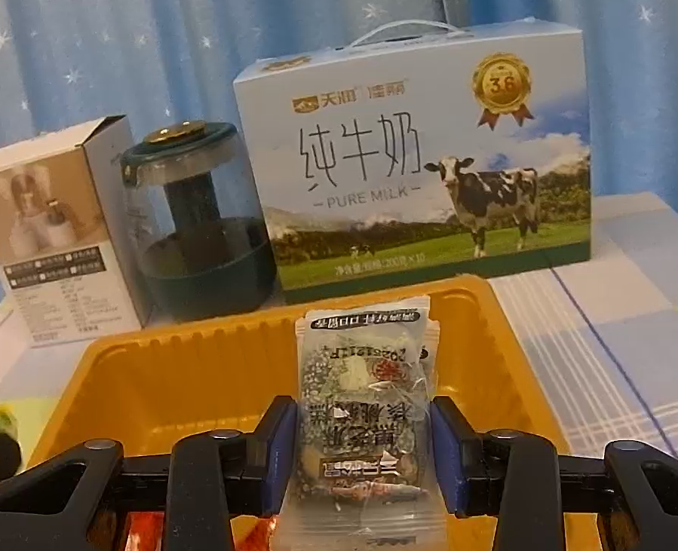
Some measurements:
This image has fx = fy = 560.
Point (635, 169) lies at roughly 59.9 cm from the camera.
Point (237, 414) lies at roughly 37.0 cm from the camera.
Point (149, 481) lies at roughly 8.6 cm from the camera.
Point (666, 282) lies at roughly 41.3 cm from the camera.
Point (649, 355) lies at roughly 34.5 cm from the camera.
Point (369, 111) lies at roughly 41.3 cm from the camera.
